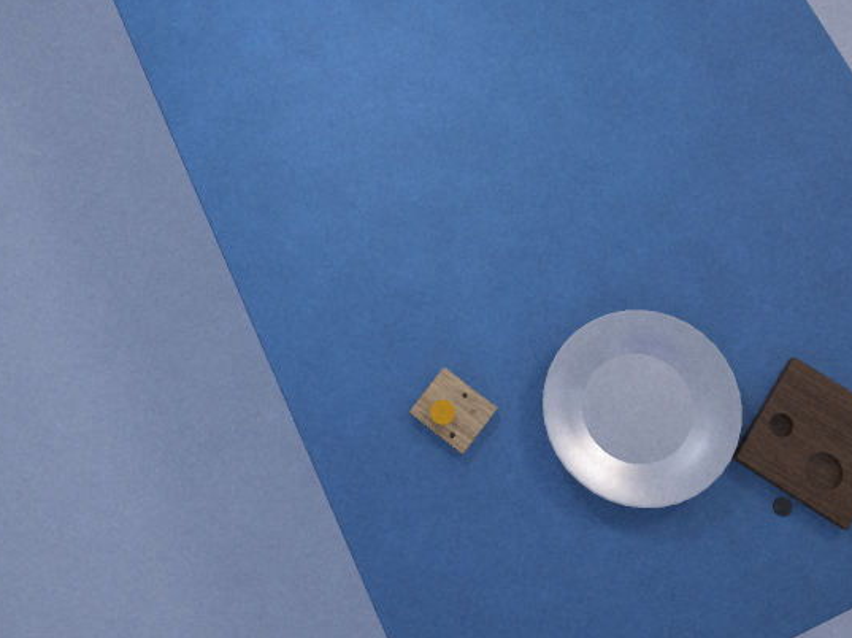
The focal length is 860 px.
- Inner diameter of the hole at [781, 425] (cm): 2.5 cm
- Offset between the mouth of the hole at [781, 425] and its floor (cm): 1.3 cm
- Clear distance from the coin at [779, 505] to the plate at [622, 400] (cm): 6.8 cm
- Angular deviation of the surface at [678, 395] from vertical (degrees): 90°
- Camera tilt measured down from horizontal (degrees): 79°
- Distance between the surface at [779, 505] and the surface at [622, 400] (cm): 19.3 cm
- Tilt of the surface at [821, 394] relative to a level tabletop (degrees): 0°
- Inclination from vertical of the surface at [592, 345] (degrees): 62°
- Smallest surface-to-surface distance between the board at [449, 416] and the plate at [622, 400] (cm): 4.8 cm
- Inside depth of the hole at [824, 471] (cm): 0.9 cm
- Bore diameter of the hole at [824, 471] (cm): 3.9 cm
